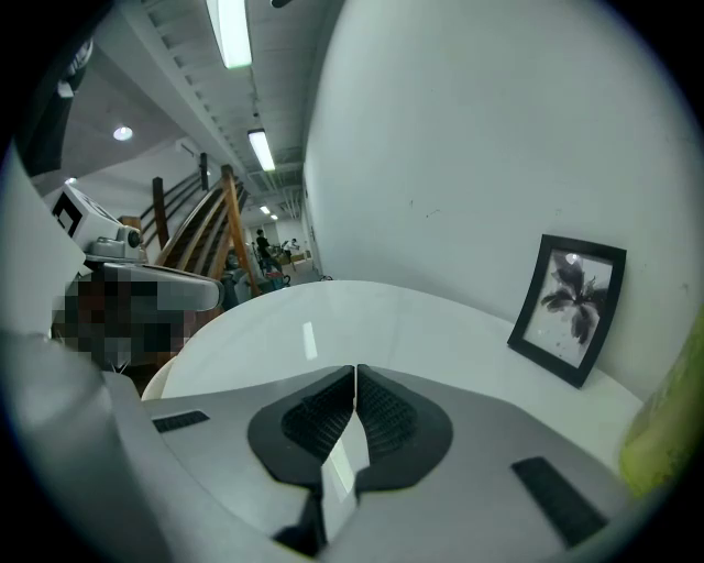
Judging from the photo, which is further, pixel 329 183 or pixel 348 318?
pixel 329 183

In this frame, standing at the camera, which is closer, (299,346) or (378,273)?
(299,346)

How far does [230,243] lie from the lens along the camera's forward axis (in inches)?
86.32

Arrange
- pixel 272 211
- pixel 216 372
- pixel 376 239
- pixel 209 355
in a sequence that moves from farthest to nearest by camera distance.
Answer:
pixel 272 211, pixel 376 239, pixel 209 355, pixel 216 372

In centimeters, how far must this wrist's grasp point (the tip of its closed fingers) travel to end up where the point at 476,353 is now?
18.8

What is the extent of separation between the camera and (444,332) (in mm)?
241

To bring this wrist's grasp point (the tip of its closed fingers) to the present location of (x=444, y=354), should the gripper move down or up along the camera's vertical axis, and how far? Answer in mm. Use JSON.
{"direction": "down", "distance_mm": 41}

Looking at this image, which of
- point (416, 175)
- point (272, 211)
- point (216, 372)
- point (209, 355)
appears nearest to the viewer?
point (216, 372)

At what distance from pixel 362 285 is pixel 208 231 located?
210.6 centimetres

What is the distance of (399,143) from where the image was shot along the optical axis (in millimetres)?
359

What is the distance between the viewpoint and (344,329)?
0.987 ft

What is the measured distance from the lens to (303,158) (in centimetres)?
258.1

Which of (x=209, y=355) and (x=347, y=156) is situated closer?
(x=209, y=355)

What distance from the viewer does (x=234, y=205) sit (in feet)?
7.04

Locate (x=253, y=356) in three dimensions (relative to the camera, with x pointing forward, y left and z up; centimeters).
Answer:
(24.9, 18.0, -12.6)

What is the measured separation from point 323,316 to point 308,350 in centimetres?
11.1

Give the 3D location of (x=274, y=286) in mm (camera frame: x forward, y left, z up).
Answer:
(3009, 1589, -40)

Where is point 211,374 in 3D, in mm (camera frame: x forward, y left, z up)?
(206, 244, -151)

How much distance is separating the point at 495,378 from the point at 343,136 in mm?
1034

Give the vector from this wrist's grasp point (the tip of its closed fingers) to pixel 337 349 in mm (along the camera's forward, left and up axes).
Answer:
(144, 24, -49)

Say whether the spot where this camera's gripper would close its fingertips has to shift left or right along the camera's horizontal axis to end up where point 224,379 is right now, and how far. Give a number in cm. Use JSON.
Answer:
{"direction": "left", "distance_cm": 19.7}

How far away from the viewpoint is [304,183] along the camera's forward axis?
3160mm

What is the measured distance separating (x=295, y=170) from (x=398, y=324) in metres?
4.09

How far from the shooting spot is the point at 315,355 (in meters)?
0.24

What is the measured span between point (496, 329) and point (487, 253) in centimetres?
12.8

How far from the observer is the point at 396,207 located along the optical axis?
0.46 m

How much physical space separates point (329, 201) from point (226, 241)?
1.84 m
